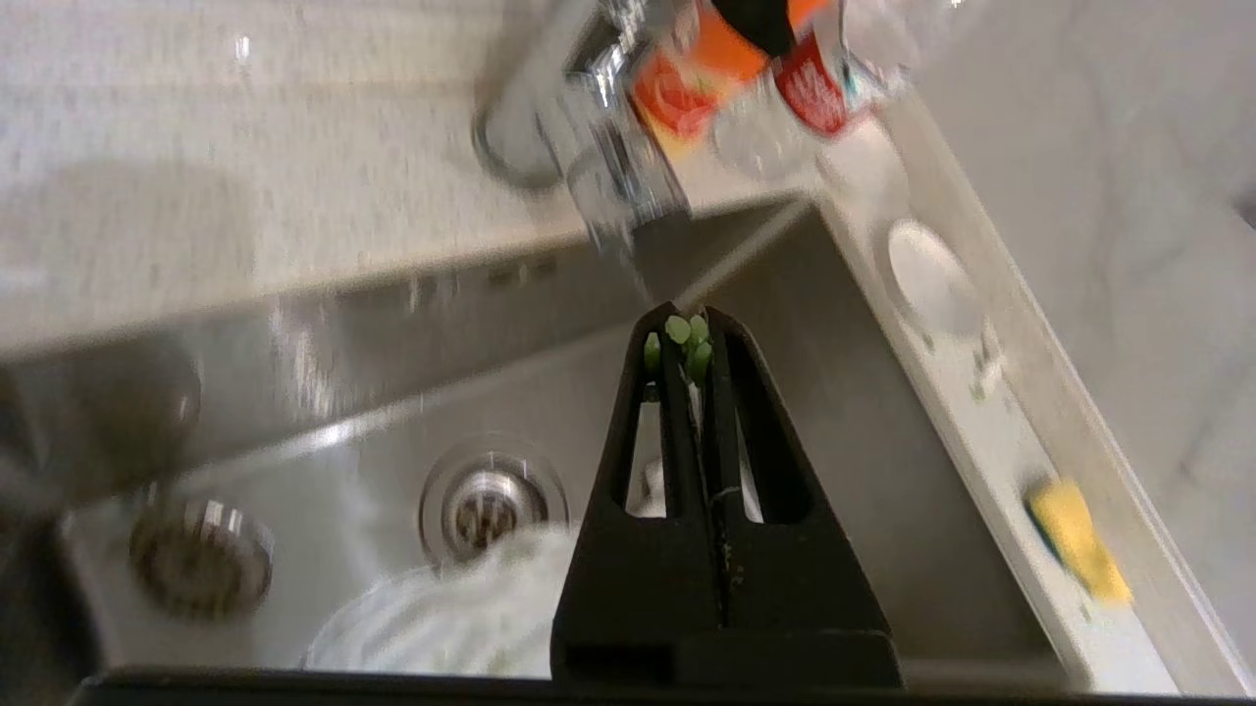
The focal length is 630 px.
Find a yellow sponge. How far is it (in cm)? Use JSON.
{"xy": [1053, 501], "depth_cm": 46.1}
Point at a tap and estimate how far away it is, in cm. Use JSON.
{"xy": [560, 133], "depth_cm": 25.3}
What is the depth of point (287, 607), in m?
0.402
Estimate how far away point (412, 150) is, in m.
0.278
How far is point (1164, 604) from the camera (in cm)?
46.8
